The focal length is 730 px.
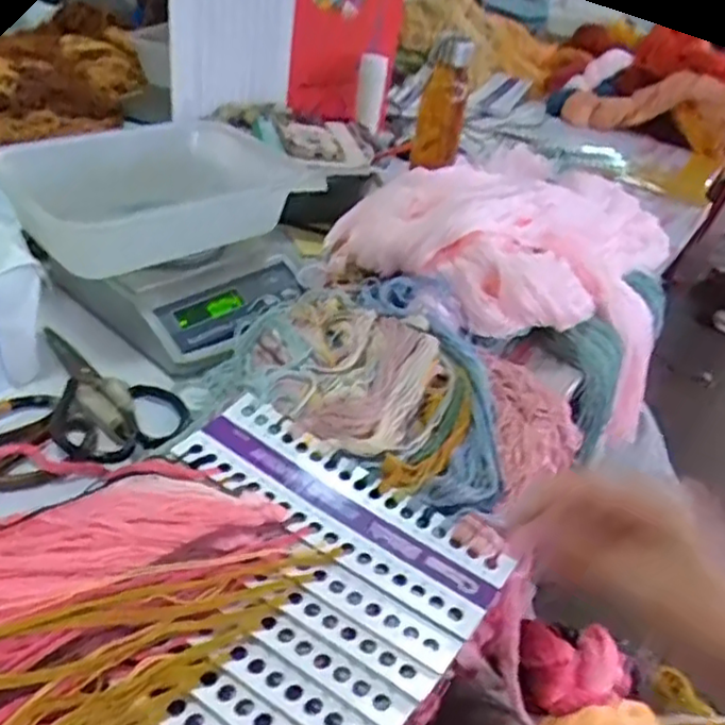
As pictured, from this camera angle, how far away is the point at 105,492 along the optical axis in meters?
0.47

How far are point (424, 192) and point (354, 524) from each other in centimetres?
42.0

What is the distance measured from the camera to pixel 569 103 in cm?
154.9

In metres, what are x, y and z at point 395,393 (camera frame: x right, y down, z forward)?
(0.028, 0.026, 0.603)

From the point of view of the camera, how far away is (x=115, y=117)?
1127 mm

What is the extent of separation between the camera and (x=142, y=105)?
1.16m

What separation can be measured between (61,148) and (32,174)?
0.04 meters

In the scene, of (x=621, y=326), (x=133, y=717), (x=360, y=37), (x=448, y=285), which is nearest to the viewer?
(x=133, y=717)

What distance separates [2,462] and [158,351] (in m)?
0.17

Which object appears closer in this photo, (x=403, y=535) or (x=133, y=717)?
(x=133, y=717)

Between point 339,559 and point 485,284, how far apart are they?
351 mm

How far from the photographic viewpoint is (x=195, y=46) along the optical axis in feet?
3.07

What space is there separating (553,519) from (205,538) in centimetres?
21.9

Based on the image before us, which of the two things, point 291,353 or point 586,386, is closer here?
point 291,353

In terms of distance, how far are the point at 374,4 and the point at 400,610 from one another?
3.010 ft

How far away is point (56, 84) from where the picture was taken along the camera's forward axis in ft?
3.42

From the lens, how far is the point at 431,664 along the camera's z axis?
41.2 cm

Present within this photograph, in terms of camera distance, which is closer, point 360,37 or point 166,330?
point 166,330

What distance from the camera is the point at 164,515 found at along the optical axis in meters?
0.45

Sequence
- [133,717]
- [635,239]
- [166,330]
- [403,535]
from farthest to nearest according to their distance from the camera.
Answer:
[635,239]
[166,330]
[403,535]
[133,717]

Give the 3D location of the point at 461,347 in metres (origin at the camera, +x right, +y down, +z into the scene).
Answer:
(0.093, -0.014, 0.679)

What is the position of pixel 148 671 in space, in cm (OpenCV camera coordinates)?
(-11.8, 17.0, 40.0)

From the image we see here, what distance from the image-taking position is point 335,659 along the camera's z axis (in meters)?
0.41
